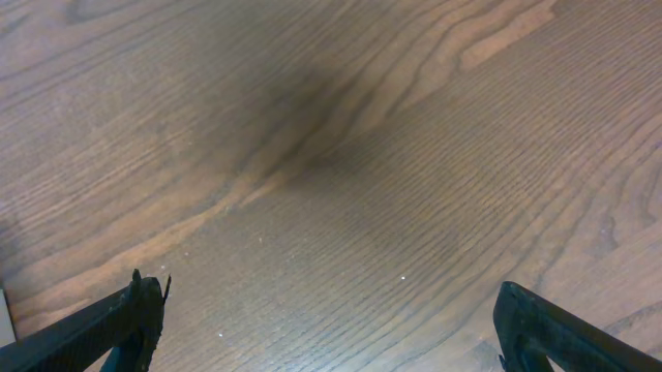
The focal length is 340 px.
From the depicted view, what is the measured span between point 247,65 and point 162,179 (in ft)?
0.41

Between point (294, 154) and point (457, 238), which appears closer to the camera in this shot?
point (457, 238)

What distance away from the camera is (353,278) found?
0.838 feet

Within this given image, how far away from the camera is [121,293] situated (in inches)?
3.11

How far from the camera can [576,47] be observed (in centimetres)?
29.0

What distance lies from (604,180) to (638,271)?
2.77 inches

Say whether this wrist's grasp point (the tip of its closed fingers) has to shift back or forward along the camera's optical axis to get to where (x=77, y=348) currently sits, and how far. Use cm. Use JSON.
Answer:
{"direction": "back", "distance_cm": 3.1}

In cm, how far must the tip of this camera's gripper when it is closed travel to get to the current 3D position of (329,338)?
17.1

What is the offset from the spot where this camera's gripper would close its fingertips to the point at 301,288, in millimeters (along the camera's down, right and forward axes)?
(45, -20, 161)

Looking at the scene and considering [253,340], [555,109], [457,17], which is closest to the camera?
[253,340]

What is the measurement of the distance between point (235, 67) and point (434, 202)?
0.21 m

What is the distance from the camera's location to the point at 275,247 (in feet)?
0.87

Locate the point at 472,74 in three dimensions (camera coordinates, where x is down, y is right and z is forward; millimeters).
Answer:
(-95, 125, 289)

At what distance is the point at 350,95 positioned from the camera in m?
0.29

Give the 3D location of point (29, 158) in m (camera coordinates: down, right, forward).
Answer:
(-0.023, -0.263, 0.292)

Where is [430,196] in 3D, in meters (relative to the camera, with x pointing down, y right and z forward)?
(0.010, 0.082, 0.267)

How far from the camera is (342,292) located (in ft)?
0.83

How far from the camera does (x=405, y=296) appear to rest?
25.1cm

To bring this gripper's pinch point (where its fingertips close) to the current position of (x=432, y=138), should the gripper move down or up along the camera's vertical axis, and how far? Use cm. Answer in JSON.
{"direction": "up", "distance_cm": 7.3}

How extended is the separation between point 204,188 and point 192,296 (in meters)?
0.09

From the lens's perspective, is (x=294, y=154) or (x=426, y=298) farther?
(x=294, y=154)

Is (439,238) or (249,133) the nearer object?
(439,238)

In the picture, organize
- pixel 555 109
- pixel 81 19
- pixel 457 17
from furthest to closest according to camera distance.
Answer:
pixel 81 19 > pixel 457 17 > pixel 555 109

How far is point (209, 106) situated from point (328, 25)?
132 millimetres

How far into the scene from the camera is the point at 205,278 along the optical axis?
0.26m

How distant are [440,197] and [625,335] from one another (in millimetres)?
159

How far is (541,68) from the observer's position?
287 millimetres
